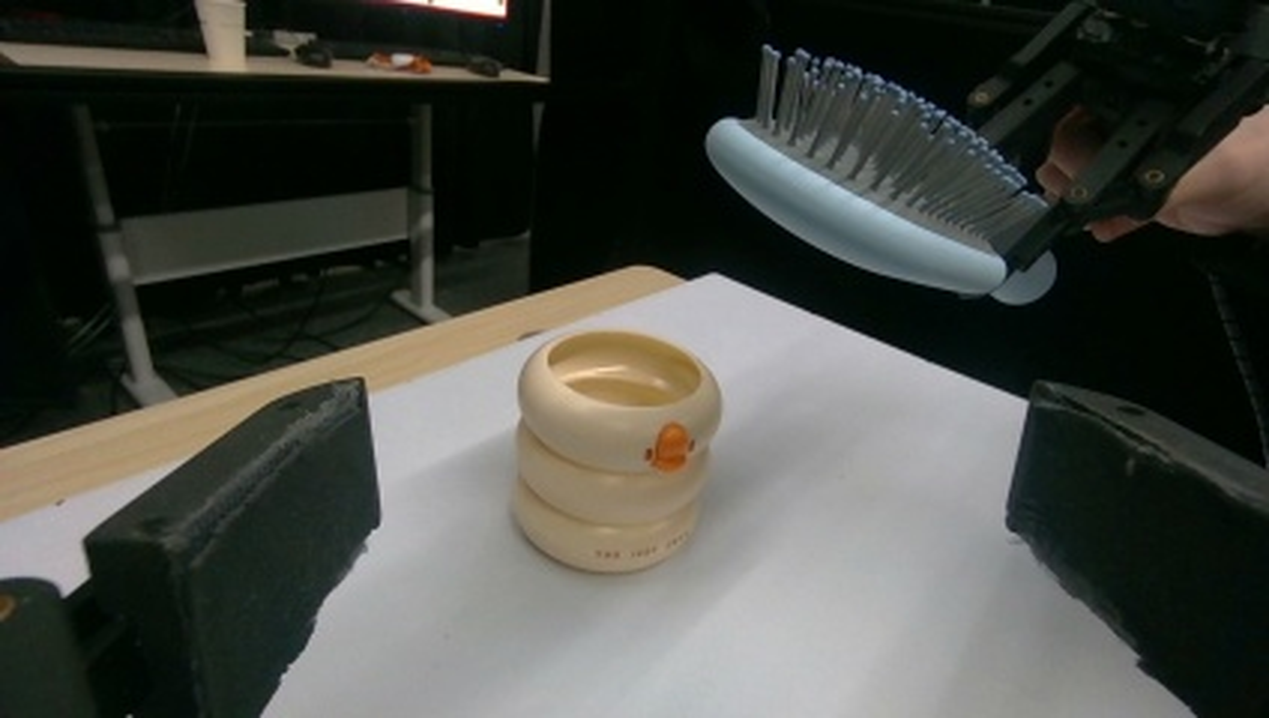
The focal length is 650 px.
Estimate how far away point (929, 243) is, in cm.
15.3
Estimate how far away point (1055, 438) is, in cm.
8.2
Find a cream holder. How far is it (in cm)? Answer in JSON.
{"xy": [641, 492], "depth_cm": 30.6}
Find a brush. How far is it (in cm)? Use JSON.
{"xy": [857, 163], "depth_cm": 16.1}
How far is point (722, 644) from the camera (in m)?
0.31
